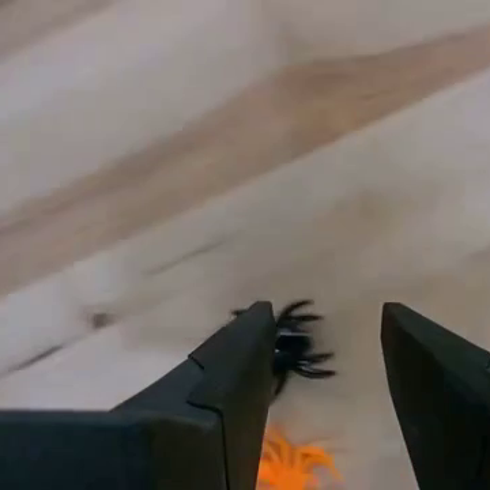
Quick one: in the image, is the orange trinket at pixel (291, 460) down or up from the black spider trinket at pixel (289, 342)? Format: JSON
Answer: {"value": "down"}
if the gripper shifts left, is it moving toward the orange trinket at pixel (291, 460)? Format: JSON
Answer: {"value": true}
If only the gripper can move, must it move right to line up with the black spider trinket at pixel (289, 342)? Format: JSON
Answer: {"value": false}
